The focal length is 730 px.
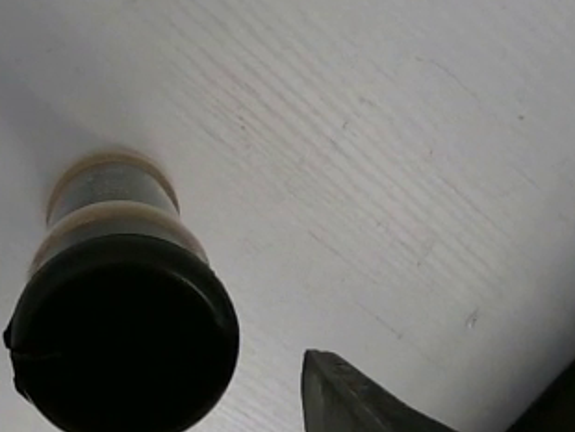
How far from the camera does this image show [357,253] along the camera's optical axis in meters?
0.248

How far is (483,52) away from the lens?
242mm

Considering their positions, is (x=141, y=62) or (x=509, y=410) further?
(x=509, y=410)

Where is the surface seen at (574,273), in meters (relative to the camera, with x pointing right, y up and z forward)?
(0.098, -0.021, 0.270)

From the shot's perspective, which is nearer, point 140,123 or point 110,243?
point 110,243

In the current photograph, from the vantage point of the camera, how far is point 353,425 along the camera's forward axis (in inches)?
4.19

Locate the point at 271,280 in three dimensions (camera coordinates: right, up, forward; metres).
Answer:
(-0.006, -0.022, 0.243)

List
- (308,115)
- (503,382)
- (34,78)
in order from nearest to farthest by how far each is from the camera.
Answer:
(34,78) < (308,115) < (503,382)

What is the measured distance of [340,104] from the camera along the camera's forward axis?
0.235 m

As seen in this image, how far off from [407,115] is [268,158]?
0.150ft

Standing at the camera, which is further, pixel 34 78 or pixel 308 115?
pixel 308 115

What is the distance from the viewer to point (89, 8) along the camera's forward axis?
0.210 m

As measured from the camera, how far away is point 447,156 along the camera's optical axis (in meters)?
0.247

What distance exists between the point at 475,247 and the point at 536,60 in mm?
62

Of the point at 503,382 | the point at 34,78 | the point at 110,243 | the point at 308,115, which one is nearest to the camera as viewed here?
the point at 110,243

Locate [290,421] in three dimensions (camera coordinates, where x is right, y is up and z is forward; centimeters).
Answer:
(0.1, -7.4, 25.8)

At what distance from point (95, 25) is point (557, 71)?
0.144 metres

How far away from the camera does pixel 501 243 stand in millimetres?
260

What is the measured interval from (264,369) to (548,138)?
11.9cm

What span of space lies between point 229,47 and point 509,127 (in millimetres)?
94

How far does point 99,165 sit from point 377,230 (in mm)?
93

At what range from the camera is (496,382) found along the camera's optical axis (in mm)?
274

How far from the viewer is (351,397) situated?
113 millimetres
